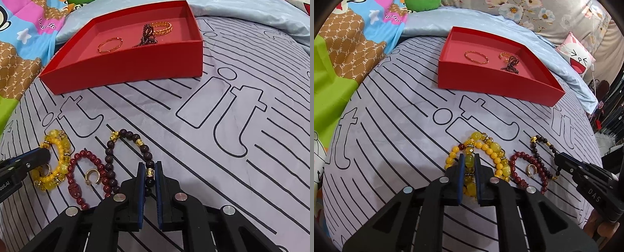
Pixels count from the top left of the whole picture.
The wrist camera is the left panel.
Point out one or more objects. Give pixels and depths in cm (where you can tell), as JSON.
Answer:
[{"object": "gold chain bracelet", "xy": [162, 28]}, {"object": "red bead bracelet", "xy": [79, 178]}, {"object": "red tray", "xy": [129, 66], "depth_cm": 17.1}, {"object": "dark bead bracelet", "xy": [129, 136]}, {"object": "blue sheet", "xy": [236, 1]}]

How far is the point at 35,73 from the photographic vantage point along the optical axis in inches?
12.55

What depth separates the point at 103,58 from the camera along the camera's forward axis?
0.160m

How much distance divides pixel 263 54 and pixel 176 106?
0.598ft

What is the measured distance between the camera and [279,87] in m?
0.146

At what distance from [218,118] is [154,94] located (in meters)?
0.076

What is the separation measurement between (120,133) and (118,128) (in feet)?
0.033

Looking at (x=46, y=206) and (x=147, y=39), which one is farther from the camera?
(x=147, y=39)

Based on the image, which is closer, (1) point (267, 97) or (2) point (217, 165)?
(2) point (217, 165)

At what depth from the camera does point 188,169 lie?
125 mm

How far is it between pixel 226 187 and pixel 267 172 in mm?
42

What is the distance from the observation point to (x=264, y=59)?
17.7cm

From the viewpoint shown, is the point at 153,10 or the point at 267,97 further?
the point at 153,10

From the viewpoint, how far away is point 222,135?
0.134m

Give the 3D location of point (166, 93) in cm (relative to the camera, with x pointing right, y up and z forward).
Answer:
(1.3, 3.7, 17.3)

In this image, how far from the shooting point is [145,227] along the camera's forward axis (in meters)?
0.105

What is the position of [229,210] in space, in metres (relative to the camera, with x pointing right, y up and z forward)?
(0.038, -0.042, 0.062)

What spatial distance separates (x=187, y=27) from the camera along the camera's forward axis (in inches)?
10.31
